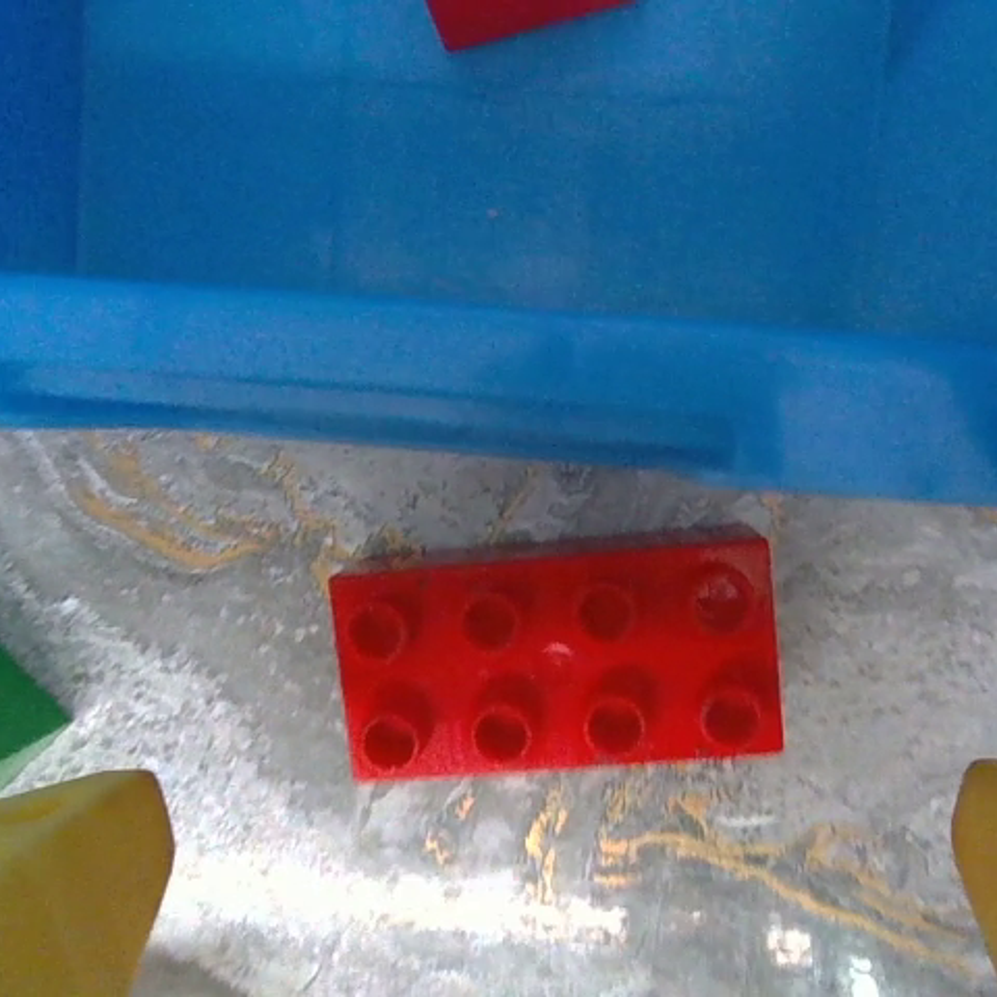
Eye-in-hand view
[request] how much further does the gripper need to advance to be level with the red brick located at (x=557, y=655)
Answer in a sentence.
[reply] Counting only the direction the gripper points, the red brick located at (x=557, y=655) is ahead of the jaw tips by 1.2 in.
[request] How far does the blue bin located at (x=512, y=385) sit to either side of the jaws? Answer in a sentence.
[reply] Lining my fingers up with the blue bin located at (x=512, y=385) takes a sideways move of 0.2 in to the left.
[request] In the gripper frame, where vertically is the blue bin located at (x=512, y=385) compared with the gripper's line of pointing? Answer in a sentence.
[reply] The end-effector-frame vertical offset from the gripper line to the blue bin located at (x=512, y=385) comes out to 1.9 in up.
